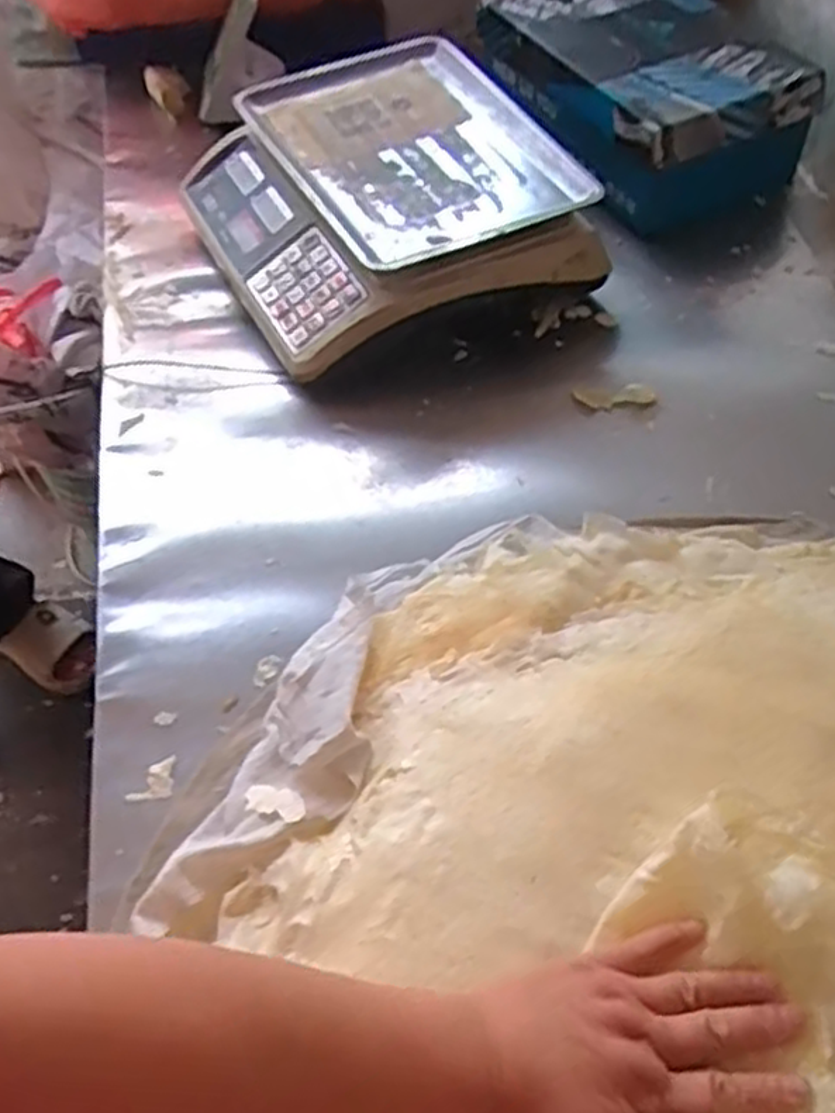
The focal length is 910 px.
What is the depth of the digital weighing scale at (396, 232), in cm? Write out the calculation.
Opposite edges: (210, 257), (559, 143)
True size ~ 37.4 cm
Size in pixels = sqrt((559 - 210)**2 + (257 - 143)**2) = 367 px
Distance from the camera = focal length * true size / size in pixels = 910 * 37.4 / 367 = 92.7 cm
